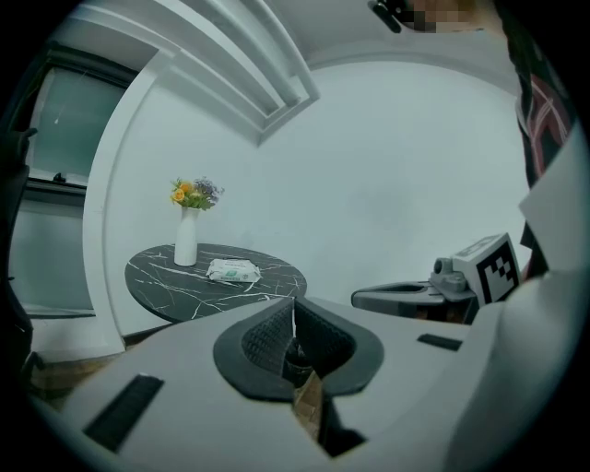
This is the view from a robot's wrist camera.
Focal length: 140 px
Query: How far is point (312,343) from me, looking through this camera? Measure in cm. Digits only.
Result: 7.7
Query: Estimate the camera's range to point (331,147). Measure in cm. Digits only.
Result: 77.7
Query: please estimate depth for point (319,153)
Measure in cm. Digits only.
Result: 81.8
Query: What is the depth value of point (263,199)? Measure in cm. Digits only.
Result: 103.7
Query: I'm wondering how far point (286,231) is from point (319,153). Measure in cm. Digits only.
Result: 56.0
Query: Find the distance between point (248,131) and the camera. Measure in cm. Digits only.
Result: 98.2
Query: What's the z-distance of point (393,147) from the camera? Measure in cm. Digits only.
Result: 59.4
